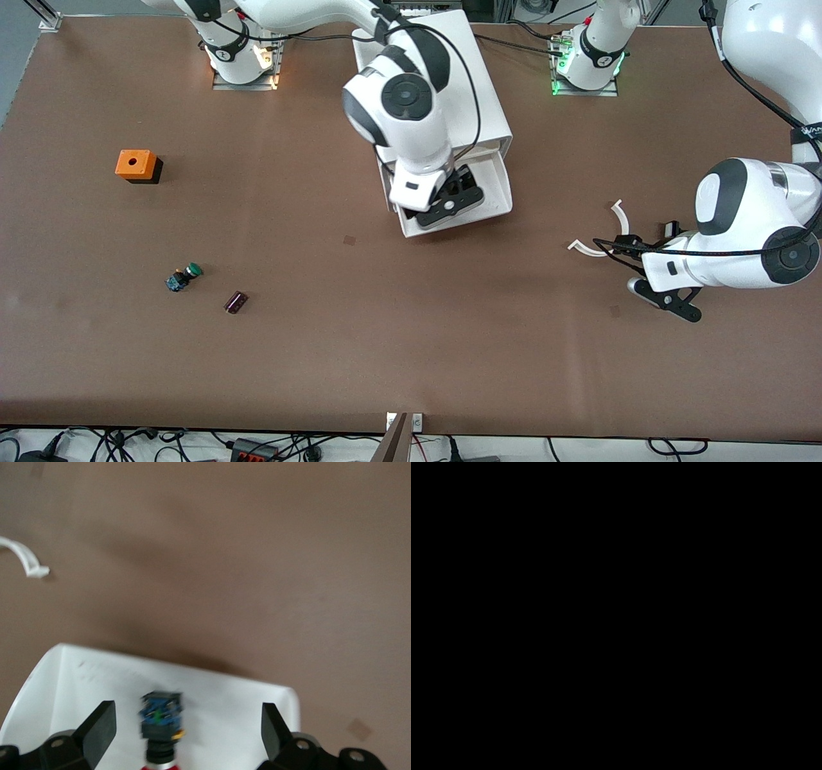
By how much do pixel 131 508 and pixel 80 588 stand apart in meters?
0.165

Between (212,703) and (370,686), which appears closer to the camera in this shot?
(212,703)

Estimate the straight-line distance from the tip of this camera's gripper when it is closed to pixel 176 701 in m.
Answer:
0.082

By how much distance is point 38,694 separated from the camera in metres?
0.256

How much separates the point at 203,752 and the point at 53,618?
0.356 m

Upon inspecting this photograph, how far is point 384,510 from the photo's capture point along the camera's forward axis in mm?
360

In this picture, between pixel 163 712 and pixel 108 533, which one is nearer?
pixel 163 712

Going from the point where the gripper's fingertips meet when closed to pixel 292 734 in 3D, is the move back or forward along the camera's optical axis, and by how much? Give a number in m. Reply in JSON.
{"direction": "back", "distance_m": 0.041}

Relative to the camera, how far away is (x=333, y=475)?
372 mm

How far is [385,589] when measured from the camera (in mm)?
359

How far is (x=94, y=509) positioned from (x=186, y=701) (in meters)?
0.370

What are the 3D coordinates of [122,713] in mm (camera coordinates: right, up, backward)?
(-93, -106, -272)

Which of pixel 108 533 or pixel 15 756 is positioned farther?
pixel 108 533

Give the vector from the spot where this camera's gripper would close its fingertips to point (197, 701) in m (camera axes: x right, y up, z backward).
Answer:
(0.001, -0.027, -0.093)

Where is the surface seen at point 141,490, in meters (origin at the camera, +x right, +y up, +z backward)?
(-0.111, 0.215, -0.418)

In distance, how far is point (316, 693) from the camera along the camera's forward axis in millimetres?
373

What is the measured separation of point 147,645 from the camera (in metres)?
0.415

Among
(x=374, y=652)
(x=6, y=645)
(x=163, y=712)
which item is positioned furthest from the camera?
(x=6, y=645)

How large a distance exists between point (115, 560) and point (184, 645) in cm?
18.9

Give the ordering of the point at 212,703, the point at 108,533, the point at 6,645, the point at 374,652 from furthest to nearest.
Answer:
the point at 6,645, the point at 108,533, the point at 374,652, the point at 212,703

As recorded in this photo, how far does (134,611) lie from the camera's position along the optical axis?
1.373ft

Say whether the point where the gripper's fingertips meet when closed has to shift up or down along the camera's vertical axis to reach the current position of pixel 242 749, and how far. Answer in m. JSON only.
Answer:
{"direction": "down", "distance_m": 0.075}

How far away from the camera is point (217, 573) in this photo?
1.305 feet

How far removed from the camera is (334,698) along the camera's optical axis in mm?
369

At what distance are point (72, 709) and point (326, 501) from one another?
1.459 ft

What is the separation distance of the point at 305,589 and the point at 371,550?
0.110 m

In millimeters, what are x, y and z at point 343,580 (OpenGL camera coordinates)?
(203, 56, -369)
